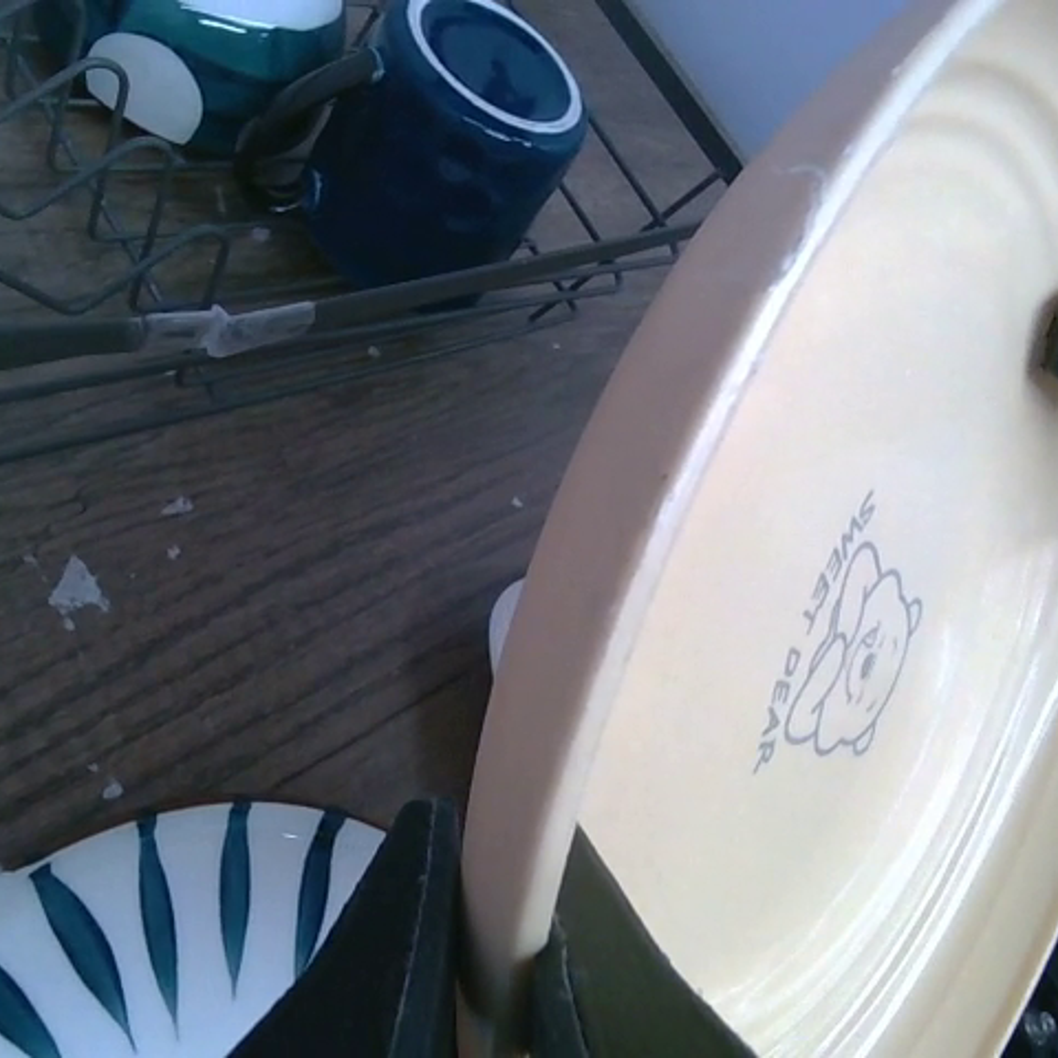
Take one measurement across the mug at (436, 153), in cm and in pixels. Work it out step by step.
Real size: about 8.8 cm
Endpoints: (337, 61), (523, 234)
Apparent size = sqrt((523 - 337)^2 + (234 - 61)^2) = 254 px
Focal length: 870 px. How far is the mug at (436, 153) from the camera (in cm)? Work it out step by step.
Depth = focal length * real size / apparent size = 870 * 8.8 / 254 = 30.1 cm
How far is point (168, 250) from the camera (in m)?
0.315
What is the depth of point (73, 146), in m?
0.318
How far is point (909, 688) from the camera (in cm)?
16.3
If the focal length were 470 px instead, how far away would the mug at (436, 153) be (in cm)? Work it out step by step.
Depth = focal length * real size / apparent size = 470 * 8.8 / 254 = 16.3 cm
